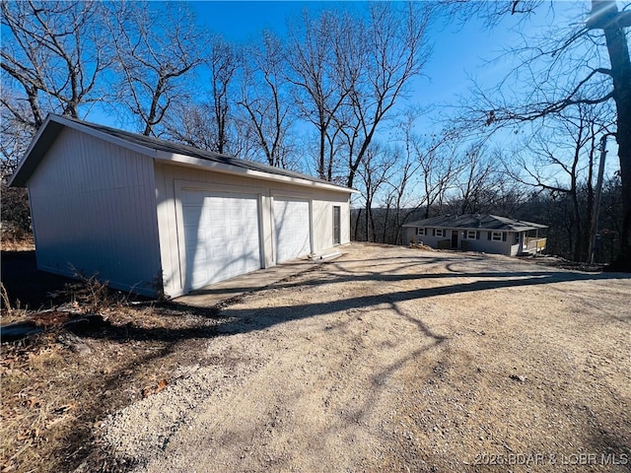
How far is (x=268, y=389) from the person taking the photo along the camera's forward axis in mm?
2402

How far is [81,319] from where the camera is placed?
11.1 ft

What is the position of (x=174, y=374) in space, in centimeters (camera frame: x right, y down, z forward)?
(-136, 133, 263)

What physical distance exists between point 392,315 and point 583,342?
84.1 inches

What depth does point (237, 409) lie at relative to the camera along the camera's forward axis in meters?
2.16

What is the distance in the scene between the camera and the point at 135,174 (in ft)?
16.4

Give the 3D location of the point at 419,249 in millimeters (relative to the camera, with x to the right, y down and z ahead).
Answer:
(4745, 607, 12469)

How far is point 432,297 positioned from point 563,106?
605 cm

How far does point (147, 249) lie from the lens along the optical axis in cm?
510

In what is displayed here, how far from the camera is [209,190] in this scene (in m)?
5.86

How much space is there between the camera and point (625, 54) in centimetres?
655

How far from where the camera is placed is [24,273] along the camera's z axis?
290 inches

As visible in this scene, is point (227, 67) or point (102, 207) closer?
point (102, 207)

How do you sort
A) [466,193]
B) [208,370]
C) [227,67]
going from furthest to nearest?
1. [466,193]
2. [227,67]
3. [208,370]

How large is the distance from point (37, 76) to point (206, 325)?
1598cm

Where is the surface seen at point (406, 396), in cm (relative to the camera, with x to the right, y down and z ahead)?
(76, 133, 227)

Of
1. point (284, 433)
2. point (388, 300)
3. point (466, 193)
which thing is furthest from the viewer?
point (466, 193)

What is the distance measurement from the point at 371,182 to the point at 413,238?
22.0 feet

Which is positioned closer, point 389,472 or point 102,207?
point 389,472

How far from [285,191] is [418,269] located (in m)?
4.44

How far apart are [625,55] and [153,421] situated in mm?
11302

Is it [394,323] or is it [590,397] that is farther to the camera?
[394,323]

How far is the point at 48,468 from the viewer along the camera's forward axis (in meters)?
1.65
